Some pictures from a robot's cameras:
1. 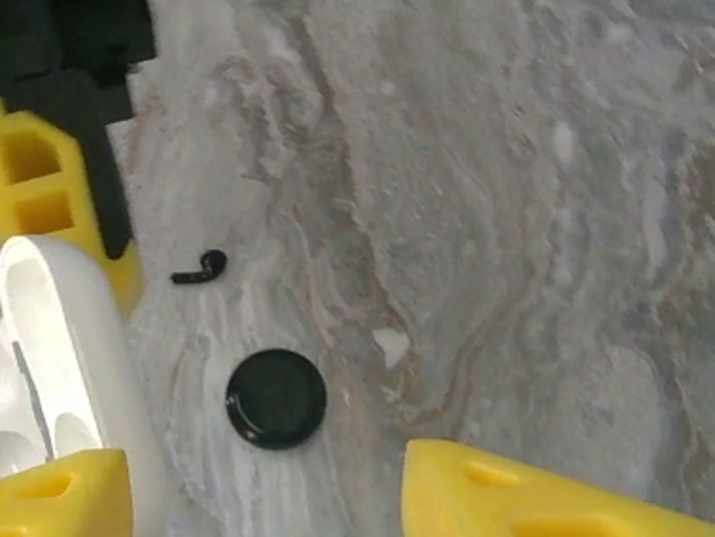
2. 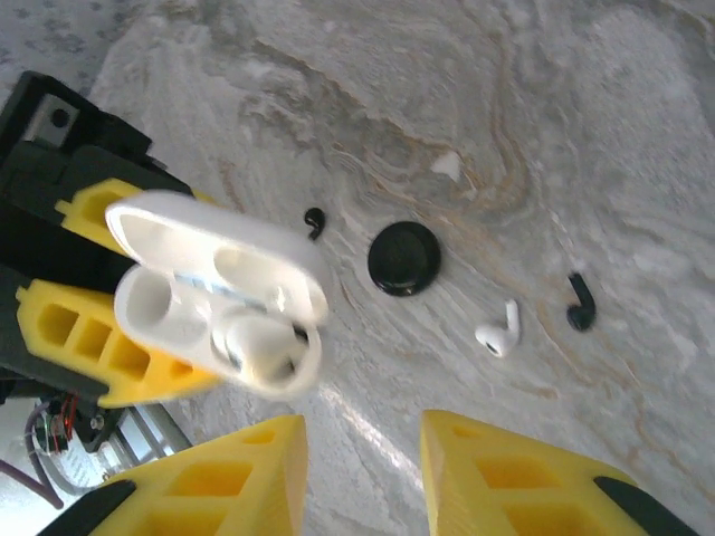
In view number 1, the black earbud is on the left.
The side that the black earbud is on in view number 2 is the right.
